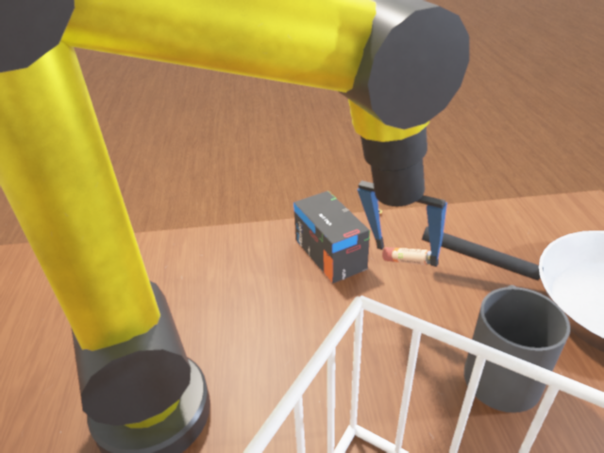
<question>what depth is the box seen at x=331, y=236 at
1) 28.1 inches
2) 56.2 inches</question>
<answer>1</answer>
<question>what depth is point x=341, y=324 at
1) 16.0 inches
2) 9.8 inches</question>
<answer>1</answer>
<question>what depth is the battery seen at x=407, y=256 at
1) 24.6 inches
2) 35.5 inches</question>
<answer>1</answer>
